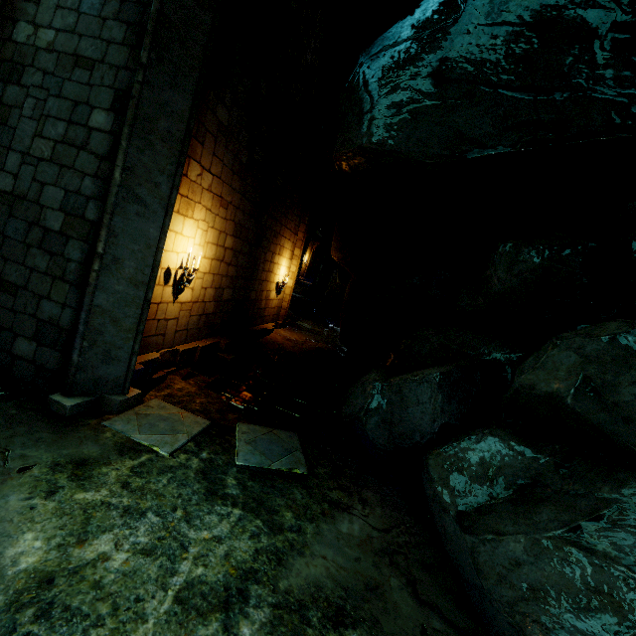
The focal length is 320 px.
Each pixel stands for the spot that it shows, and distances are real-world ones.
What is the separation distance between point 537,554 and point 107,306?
19.6ft

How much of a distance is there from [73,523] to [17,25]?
24.2ft

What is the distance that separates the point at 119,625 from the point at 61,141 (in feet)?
20.0

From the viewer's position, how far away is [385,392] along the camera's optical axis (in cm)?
589

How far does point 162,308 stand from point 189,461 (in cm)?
303

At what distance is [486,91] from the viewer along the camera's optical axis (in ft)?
15.4

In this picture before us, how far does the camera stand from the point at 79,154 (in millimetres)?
4816

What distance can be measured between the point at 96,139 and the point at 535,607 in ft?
25.7

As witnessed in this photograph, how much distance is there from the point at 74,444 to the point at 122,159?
371cm

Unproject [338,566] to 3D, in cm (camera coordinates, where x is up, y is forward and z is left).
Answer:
(-281, 359, -23)

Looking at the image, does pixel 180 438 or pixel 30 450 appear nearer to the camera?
pixel 30 450

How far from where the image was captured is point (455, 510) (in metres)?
4.15

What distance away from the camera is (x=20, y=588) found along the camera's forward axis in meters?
2.36

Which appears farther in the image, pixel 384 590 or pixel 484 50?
pixel 484 50

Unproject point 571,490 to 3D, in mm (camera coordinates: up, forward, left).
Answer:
(-1894, 3494, -2790)

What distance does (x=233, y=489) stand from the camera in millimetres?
4094

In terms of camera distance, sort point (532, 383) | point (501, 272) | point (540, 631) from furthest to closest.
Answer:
point (501, 272)
point (532, 383)
point (540, 631)

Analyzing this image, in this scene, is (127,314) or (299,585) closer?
(299,585)

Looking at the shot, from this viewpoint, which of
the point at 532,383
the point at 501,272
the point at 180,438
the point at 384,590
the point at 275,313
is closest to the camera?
the point at 384,590

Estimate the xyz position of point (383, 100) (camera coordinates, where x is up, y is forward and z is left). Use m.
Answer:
(3.69, 5.41, -1.11)

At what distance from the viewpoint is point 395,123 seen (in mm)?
5305

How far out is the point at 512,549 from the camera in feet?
11.1

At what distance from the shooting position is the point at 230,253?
26.4ft
